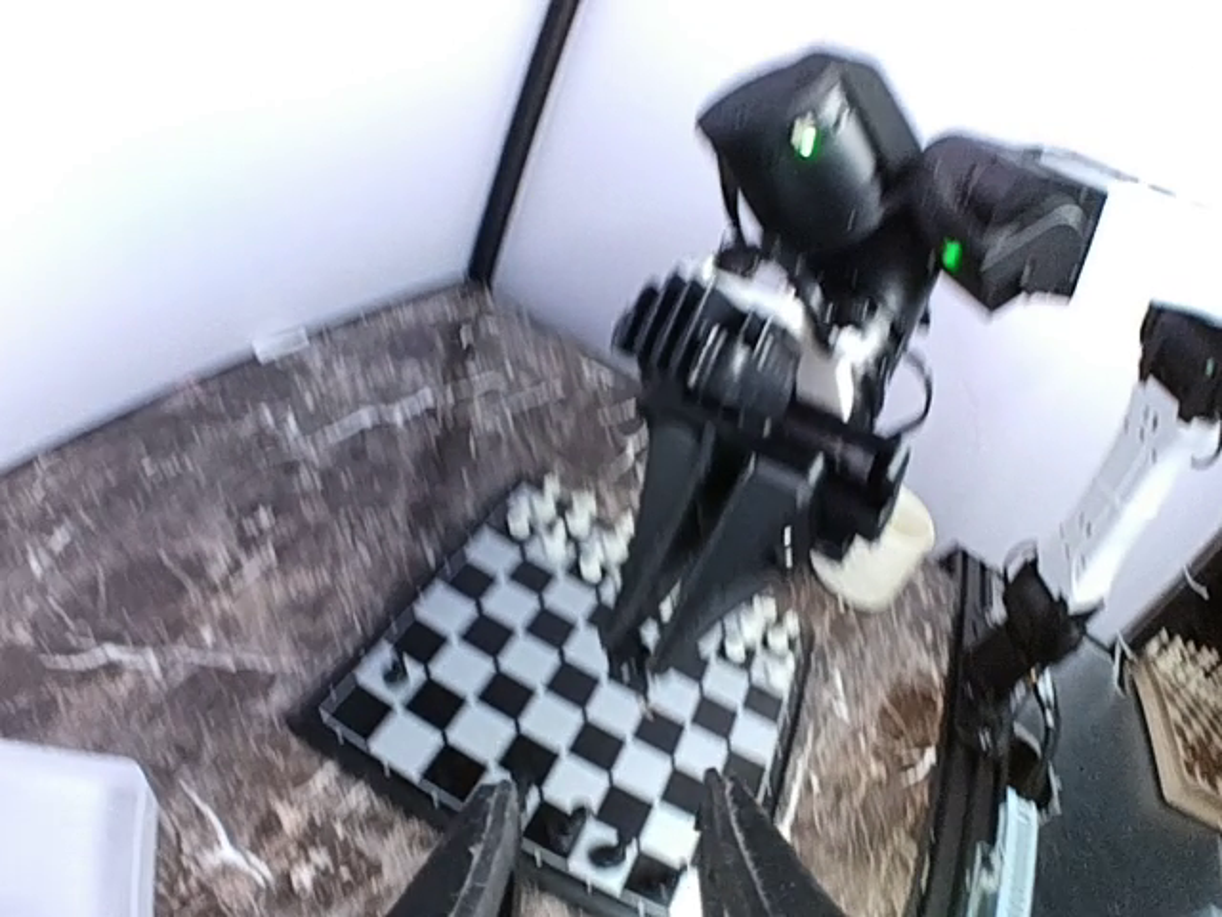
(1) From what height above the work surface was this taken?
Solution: 362 mm
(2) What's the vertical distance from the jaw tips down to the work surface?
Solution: 268 mm
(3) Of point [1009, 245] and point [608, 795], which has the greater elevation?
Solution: point [1009, 245]
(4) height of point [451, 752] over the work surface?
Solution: 17 mm
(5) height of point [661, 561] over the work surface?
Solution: 219 mm
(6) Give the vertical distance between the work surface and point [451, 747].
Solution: 17 mm
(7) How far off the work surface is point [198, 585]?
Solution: 0 mm
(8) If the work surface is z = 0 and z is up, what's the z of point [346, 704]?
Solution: 17 mm
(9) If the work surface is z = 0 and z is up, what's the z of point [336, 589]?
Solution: 0 mm
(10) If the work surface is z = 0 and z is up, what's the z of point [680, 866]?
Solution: 15 mm
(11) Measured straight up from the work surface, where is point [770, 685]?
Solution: 16 mm
